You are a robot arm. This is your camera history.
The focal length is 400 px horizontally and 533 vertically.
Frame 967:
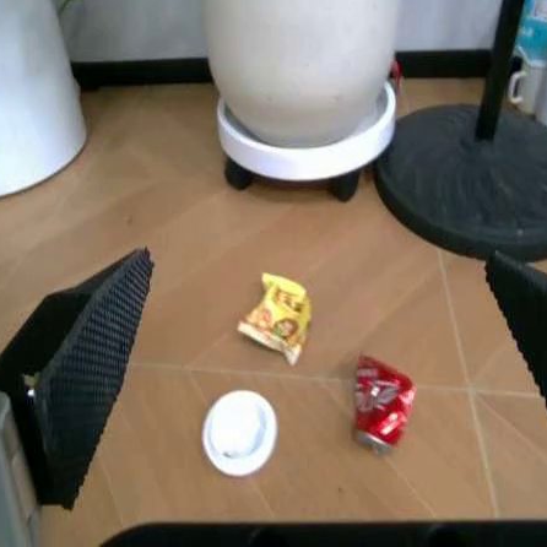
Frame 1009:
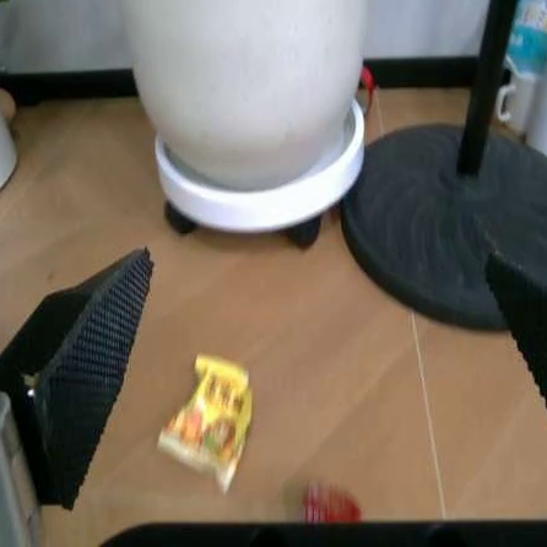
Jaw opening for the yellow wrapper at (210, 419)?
0.088m
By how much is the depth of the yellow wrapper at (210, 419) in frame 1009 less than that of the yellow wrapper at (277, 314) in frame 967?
0.119m
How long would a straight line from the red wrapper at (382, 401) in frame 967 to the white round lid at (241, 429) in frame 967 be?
0.181m
